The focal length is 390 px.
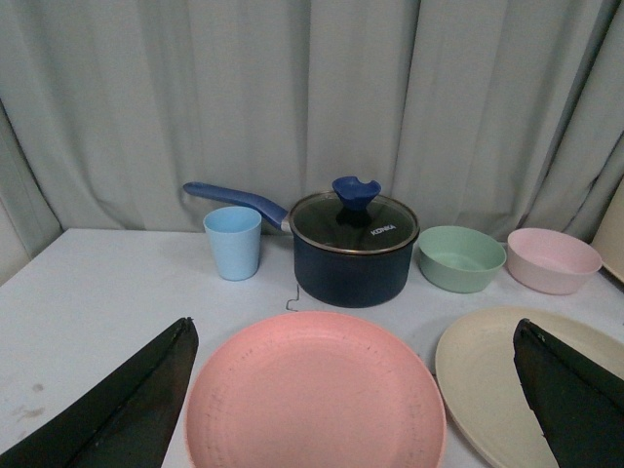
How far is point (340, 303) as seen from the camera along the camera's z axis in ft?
1.636

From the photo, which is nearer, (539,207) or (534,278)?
(534,278)

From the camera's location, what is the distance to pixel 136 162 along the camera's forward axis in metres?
0.551

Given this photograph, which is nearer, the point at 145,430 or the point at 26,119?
the point at 145,430

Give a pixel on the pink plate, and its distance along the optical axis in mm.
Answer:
[314,394], 381 mm

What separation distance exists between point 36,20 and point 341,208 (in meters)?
0.435

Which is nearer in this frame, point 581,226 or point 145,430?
point 145,430

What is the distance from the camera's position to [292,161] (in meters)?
0.555

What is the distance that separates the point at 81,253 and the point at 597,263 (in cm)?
75.0

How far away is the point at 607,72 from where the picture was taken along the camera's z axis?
474 millimetres

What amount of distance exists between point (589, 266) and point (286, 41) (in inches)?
19.93

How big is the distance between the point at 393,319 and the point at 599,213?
15.26 inches

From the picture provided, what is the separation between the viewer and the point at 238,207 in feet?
1.793

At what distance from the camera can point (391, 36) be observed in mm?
456

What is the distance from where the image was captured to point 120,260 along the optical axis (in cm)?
58.2

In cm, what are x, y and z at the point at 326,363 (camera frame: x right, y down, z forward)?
(1.5, 13.2, 41.7)

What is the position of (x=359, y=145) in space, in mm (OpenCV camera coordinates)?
(66, -131, 541)

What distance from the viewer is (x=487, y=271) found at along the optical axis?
502mm

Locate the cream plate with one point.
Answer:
(487, 375)
